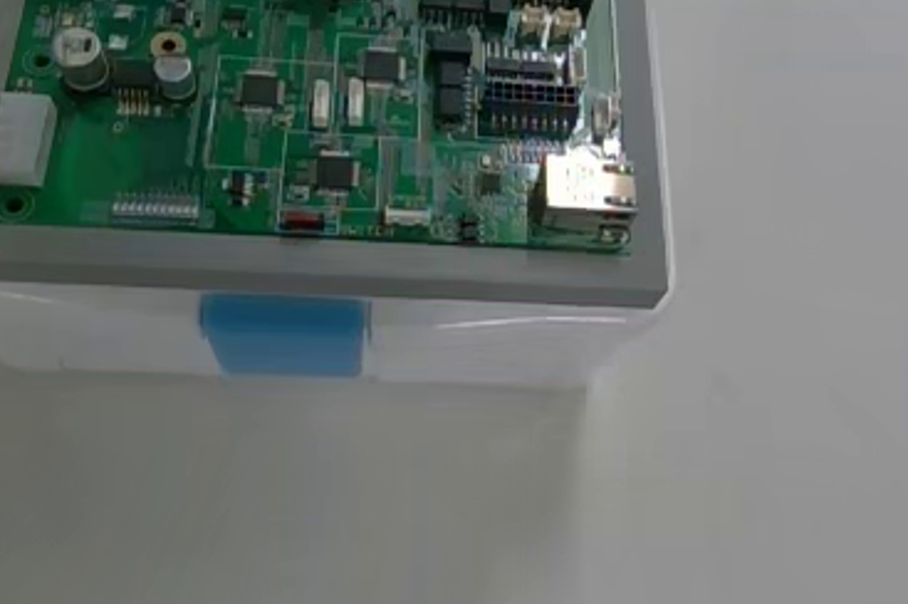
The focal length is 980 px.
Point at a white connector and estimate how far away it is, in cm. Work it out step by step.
Pixel: (21, 139)
Opposite edges: (12, 183), (29, 96)
Apparent span = sqrt((29 - 12)^2 + (183 - 96)^2) = 89 px
Physical span ≈ 2.4 cm
Depth = focal length * physical span / apparent span = 980 * 2.4 / 89 = 26.4 cm
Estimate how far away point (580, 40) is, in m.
0.29
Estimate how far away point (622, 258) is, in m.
0.27
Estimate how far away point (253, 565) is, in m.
0.36
